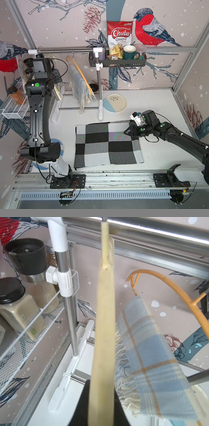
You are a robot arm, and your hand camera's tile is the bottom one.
* **3D dist the spot at x=51, y=285 to the spot at x=113, y=415 (metres):** 0.247
* **the spot at x=19, y=372 range from camera (metres):** 0.377
* **extra depth of the spot at x=136, y=373 over the spot at x=113, y=415 (metres):** 0.213
* **range to the spot at x=34, y=262 (metres):** 0.188
* **estimated depth of the spot at x=87, y=384 (metres):** 0.087
